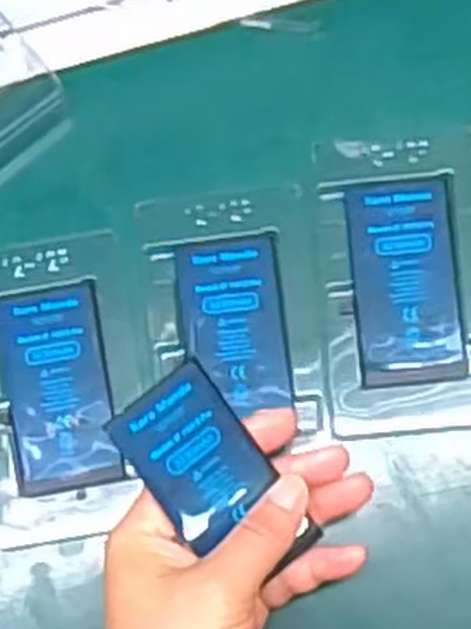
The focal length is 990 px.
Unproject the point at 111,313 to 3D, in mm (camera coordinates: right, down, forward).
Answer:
(-53, 0, 430)

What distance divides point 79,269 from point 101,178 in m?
0.043

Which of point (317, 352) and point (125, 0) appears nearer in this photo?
point (317, 352)

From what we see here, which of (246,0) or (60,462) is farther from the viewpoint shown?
(246,0)

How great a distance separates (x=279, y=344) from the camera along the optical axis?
1.386 feet

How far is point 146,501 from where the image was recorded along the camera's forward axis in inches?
14.38

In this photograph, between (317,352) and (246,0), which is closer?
(317,352)

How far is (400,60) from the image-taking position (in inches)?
17.74

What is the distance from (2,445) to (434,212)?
0.209m

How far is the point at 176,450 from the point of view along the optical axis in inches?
14.26

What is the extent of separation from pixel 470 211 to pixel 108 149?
6.25 inches

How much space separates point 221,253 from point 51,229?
0.250 feet

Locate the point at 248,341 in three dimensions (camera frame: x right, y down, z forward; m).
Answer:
(0.005, 0.012, 0.422)

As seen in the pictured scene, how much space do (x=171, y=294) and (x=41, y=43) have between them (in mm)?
129

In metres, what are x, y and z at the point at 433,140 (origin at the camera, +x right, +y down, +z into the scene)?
(0.084, -0.072, 0.439)

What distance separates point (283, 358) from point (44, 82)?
0.160 meters

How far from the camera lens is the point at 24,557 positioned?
1.340 ft

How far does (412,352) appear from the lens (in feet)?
1.385

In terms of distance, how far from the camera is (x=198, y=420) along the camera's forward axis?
1.201 ft

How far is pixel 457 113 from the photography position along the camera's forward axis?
1.451 ft

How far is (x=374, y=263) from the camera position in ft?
1.411
